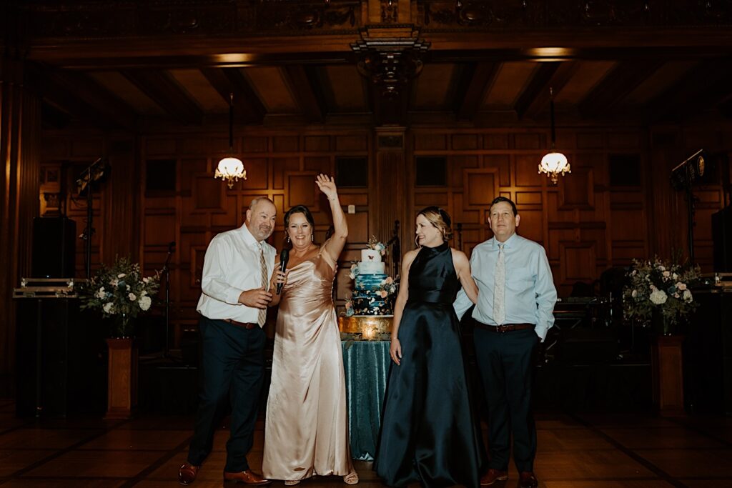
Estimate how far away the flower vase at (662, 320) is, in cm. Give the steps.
Edges: (662, 308), (662, 335)
Real span ≈ 26.8 cm
Span in pixels = 335 - 308 = 27 px
Focal length ≈ 610 px
Depth = focal length * real span / span in pixels = 610 * 26.8 / 27 = 605.5 cm
